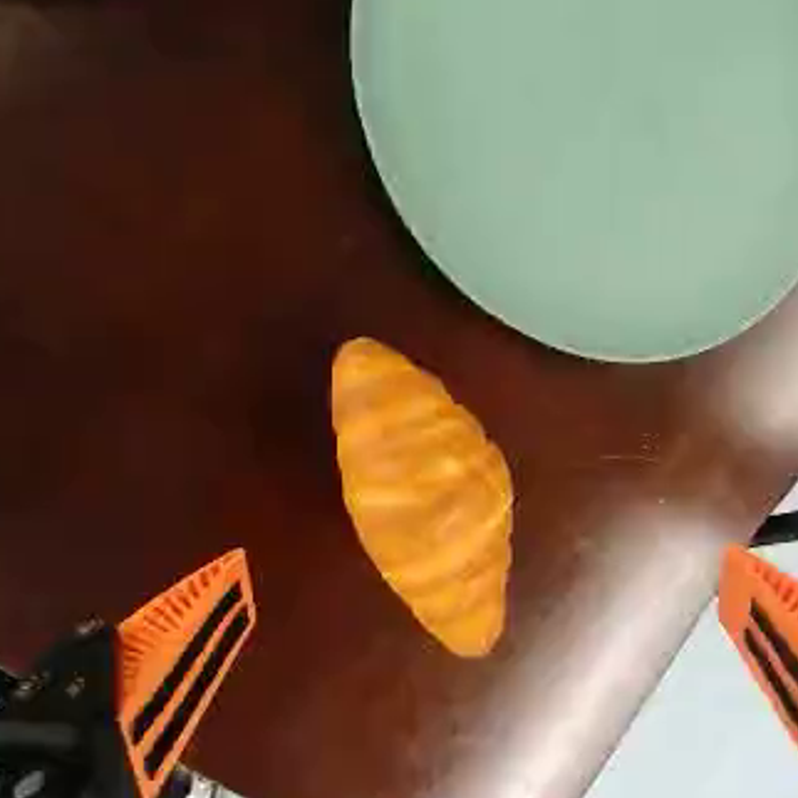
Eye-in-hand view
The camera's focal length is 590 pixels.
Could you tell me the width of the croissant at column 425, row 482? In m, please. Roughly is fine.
about 0.06 metres
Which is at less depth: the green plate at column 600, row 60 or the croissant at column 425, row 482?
the croissant
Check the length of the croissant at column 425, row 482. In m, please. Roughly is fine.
about 0.14 metres
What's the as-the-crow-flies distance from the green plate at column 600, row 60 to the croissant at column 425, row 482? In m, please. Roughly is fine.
about 0.22 metres
